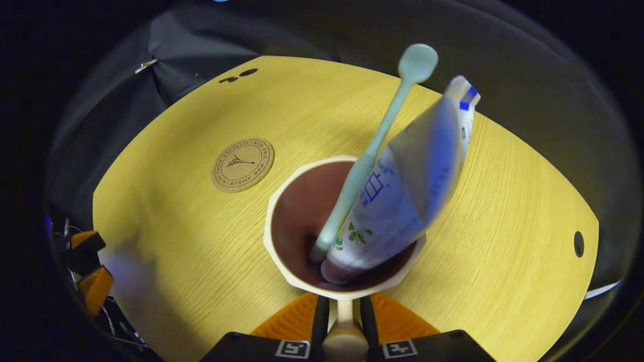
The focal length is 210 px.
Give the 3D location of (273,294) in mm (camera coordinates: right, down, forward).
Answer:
(-49, 118, 157)

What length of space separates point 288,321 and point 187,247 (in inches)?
7.38

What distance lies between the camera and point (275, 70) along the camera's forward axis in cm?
45.3

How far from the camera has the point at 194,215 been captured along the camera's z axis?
0.221 meters

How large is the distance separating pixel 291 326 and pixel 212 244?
161mm

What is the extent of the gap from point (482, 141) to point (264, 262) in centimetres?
34.6

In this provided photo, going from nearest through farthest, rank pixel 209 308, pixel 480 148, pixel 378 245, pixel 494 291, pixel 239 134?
pixel 378 245 → pixel 494 291 → pixel 209 308 → pixel 480 148 → pixel 239 134

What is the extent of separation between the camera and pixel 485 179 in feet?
0.634

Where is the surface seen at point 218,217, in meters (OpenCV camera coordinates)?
(-0.125, 0.045, 0.215)

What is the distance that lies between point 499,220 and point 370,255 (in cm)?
19.2

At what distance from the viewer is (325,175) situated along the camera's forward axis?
12.1 cm

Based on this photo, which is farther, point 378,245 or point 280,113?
point 280,113

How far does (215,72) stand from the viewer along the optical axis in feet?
2.134

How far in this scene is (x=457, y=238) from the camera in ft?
0.526

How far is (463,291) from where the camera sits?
0.126 meters

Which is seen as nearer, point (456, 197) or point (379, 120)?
point (456, 197)

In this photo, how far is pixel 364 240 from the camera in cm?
9.1
